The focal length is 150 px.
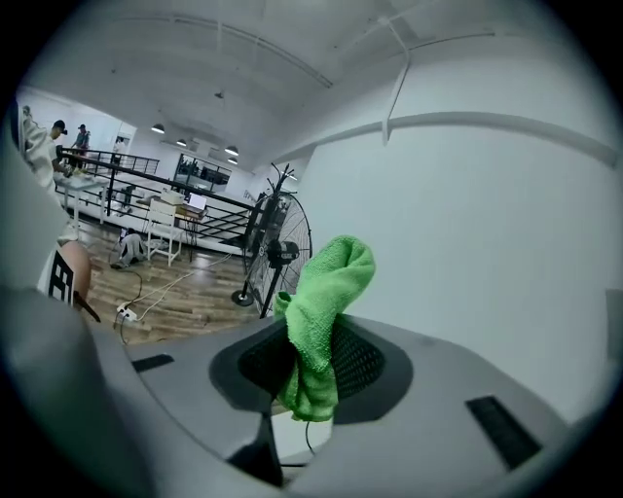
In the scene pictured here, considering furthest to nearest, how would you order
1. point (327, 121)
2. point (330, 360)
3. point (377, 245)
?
1. point (327, 121)
2. point (377, 245)
3. point (330, 360)

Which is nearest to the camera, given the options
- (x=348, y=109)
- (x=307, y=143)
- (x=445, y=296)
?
(x=445, y=296)

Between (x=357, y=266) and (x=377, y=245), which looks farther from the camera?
(x=377, y=245)

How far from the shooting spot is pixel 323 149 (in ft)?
4.709

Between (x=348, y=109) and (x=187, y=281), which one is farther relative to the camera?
(x=187, y=281)

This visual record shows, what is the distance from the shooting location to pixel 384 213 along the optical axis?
0.713 meters

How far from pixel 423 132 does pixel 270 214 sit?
153.3 cm

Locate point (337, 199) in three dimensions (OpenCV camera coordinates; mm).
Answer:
(163, -328, 1051)

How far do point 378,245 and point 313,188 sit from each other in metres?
0.923

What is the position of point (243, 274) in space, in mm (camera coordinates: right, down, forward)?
(-1210, 519, 2328)

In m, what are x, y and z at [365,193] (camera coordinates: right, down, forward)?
(0.309, -0.315, 0.850)

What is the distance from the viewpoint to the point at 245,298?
1.807 metres

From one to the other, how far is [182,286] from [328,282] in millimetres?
2175

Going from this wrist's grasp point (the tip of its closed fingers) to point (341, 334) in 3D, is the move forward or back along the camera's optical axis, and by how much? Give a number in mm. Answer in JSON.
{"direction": "back", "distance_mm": 22}

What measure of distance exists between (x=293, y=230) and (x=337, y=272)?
55.23 inches

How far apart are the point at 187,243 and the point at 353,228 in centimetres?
286.2

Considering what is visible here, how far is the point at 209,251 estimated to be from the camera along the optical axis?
2470 millimetres

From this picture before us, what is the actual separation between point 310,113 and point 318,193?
1891 millimetres

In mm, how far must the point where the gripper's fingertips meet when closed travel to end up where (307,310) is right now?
17

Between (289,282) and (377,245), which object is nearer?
(377,245)

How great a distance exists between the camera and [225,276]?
2.053 meters

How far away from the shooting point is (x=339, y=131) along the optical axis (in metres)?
1.152

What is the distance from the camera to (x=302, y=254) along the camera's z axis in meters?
1.243

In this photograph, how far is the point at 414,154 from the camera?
0.626m

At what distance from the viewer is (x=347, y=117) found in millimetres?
1112

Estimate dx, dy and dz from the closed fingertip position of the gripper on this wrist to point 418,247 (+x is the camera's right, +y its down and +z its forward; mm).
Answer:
(442, -39, 442)

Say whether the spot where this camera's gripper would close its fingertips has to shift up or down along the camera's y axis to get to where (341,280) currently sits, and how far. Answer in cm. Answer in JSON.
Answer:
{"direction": "up", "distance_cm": 2.8}
